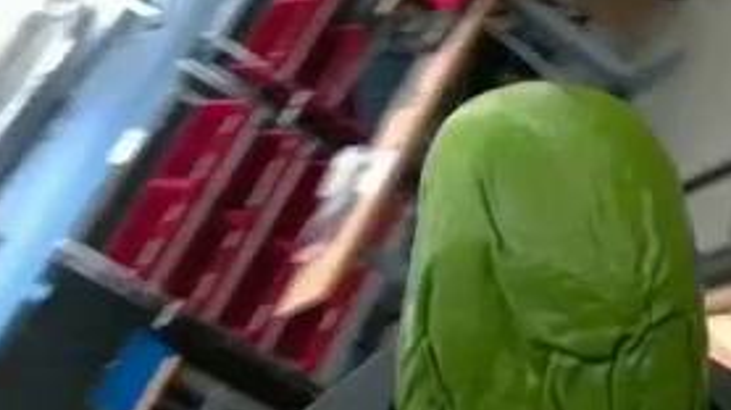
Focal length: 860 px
How far does the green cucumber at <553, 392> lie from the point of view of this shot in m?
roughly 0.08 m
What depth would a depth sensor at the camera report for point <203, 85> in m?
roughly 4.76 m
What depth would a depth sensor at the camera report for point <227, 27> in m?
roughly 4.88 m
Given point <708, 195> and point <182, 216>, return the one farther from the camera.
point <182, 216>
From this vantage point, how far off is point <240, 3> in m?
roughly 4.93 m
What's the depth to point <14, 324> in m?
roughly 4.18 m
